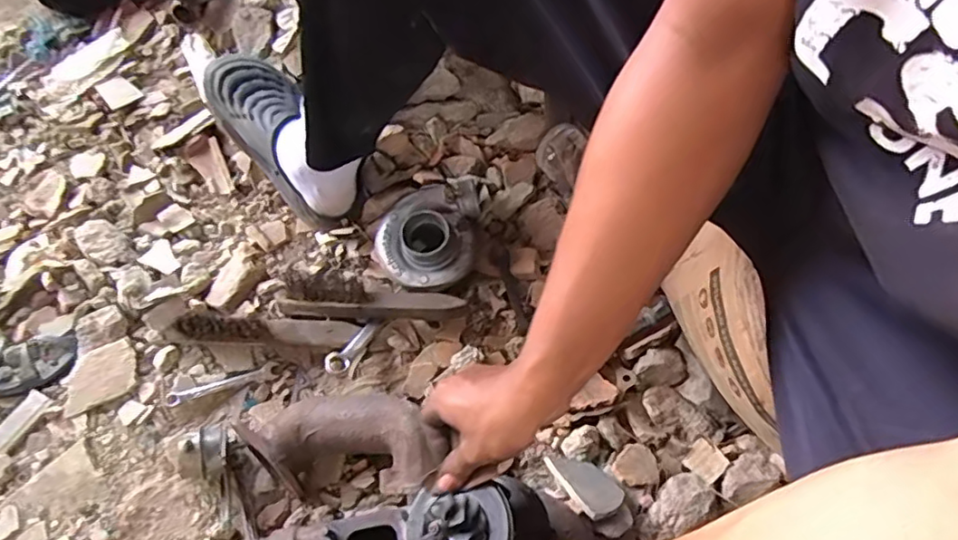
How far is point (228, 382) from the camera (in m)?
0.711
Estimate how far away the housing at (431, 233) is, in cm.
76.2
